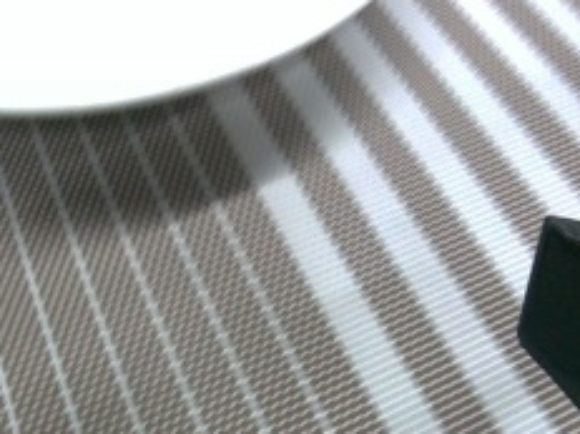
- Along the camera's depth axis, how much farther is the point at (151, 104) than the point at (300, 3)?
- 0.8 inches
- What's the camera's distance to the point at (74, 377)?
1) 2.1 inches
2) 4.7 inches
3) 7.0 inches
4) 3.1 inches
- 2
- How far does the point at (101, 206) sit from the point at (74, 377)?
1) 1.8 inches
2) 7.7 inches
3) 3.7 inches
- 1
